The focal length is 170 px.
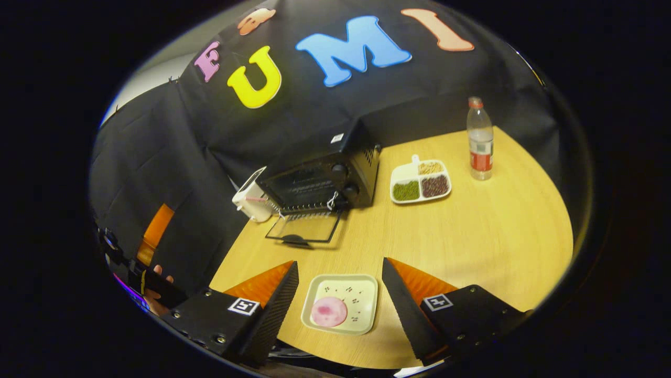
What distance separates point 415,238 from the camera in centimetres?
30.0

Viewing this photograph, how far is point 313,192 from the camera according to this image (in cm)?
45.7

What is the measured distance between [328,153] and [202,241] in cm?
120.2

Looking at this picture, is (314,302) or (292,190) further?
(292,190)

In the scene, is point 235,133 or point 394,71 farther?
point 235,133

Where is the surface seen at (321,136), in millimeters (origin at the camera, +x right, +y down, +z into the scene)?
(-49, -203, 502)

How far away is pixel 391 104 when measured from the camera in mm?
448

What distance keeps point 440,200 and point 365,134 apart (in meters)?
0.309

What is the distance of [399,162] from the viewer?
509mm

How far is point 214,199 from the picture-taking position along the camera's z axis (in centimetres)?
104.6

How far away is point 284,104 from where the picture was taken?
1.810ft

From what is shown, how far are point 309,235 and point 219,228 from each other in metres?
1.060

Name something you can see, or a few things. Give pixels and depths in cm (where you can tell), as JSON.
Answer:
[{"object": "pale square plate", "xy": [361, 294], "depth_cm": 25.6}, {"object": "oven", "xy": [325, 176], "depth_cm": 39.7}, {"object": "water bottle", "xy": [479, 139]}, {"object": "white toaster", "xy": [250, 202], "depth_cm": 59.7}]

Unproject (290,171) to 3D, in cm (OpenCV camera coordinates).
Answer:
(-11.9, -6.1, 41.4)

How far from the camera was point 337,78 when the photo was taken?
1.382ft

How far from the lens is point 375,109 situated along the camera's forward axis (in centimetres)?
48.1

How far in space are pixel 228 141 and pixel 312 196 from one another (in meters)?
0.719

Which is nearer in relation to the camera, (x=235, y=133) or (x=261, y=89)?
(x=261, y=89)
